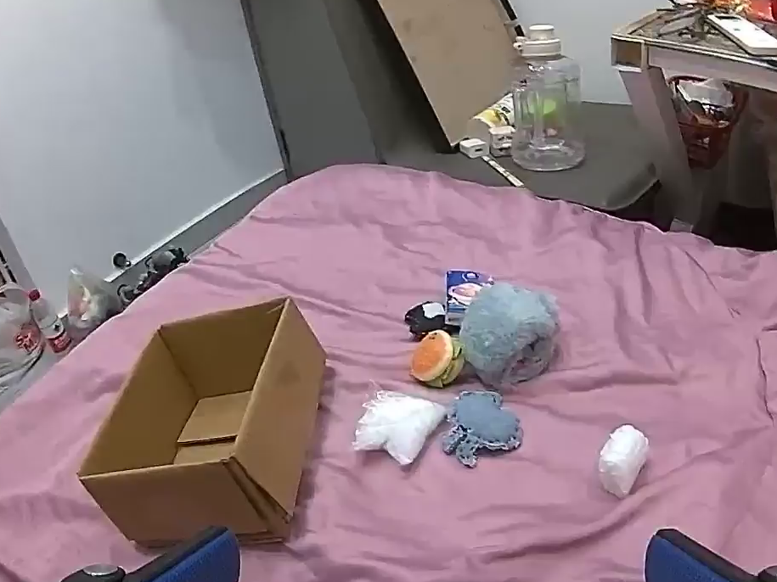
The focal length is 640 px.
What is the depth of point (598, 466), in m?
0.458
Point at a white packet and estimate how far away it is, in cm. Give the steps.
Location: (396, 422)
Opposite edges: (362, 415), (428, 437)
Size in the image = sqrt((428 - 362)^2 + (437 - 415)^2) = 70 px
Physical size: about 5.8 cm
Depth = focal length * physical size / size in the image = 640 * 5.8 / 70 = 53.0 cm
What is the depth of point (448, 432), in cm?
51.9
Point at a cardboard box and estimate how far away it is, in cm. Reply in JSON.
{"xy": [207, 433], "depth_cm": 56.9}
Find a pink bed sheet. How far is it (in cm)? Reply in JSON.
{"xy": [754, 372], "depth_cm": 51.8}
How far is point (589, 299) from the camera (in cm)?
61.9
